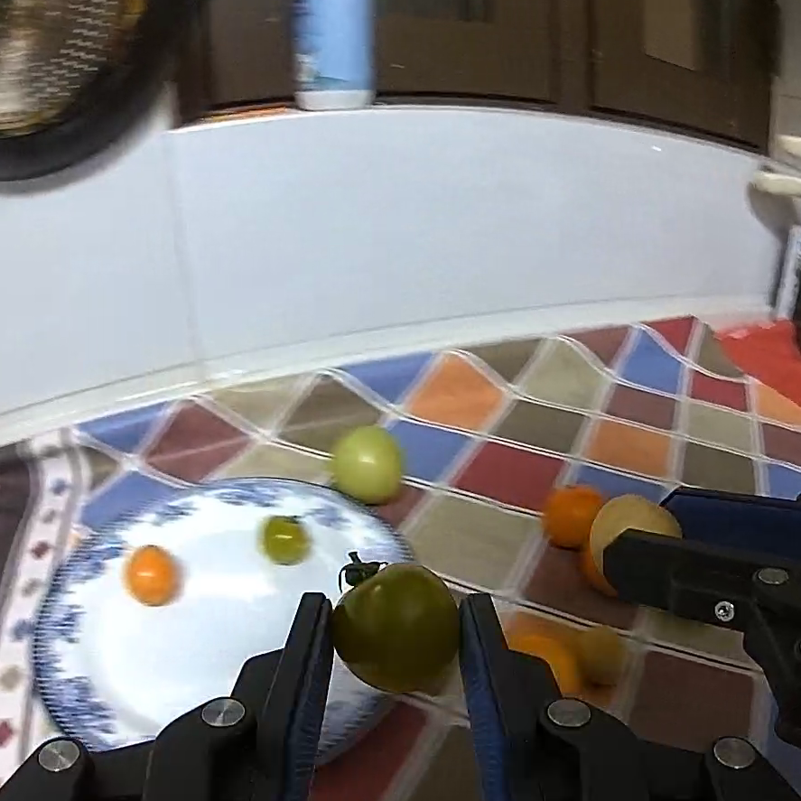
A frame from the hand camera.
Operator: Suppose a depth sensor read the large green fruit near (398, 627) as exactly as far away as the small orange fruit near (153, 573), and the reading for the small orange fruit near (153, 573) was accurate. Was the reading for the large green fruit near (398, 627) too low or too high?
Robot: Too high.
Operator: To centre the blue-patterned white plate near (122, 667) in a zoomed-in view, which direction should the image itself be dragged, left or right?
Robot: Right.
Operator: If both were the same real size, which would look smaller in the photo: the soap bottle near (333, 27) or the large green fruit near (398, 627)?
Robot: The soap bottle.
Operator: As the camera sees it, on which side, right or left, is the small orange fruit near (153, 573) free to be touched without a sideways swipe also catching the large green fruit near (398, 627)?
Robot: Left.
Operator: With y measured downward from the top of the image, whose center has the higher y number, the soap bottle near (333, 27) or the large green fruit near (398, 627)?
Robot: The large green fruit.
